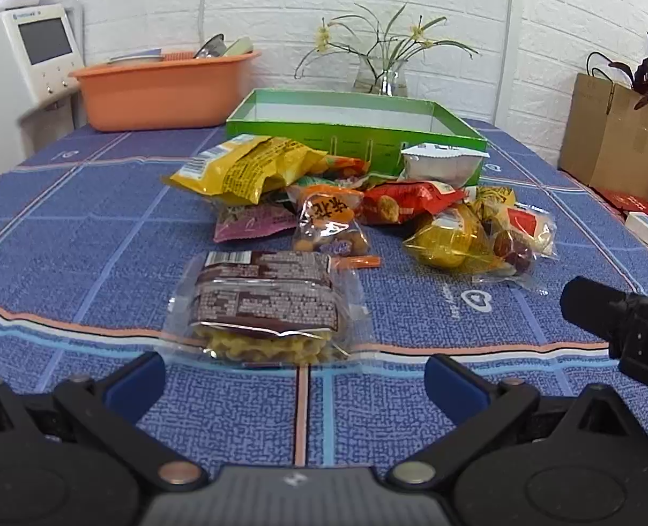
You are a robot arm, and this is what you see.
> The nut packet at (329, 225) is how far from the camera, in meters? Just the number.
0.296
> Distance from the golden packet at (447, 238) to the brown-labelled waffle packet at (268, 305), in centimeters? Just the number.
14.1
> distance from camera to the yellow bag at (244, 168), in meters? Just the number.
0.276
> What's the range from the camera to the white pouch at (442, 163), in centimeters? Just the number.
34.5
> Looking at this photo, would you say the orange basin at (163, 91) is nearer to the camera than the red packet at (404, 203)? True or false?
False.
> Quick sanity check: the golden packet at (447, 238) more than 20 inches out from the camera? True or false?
False.
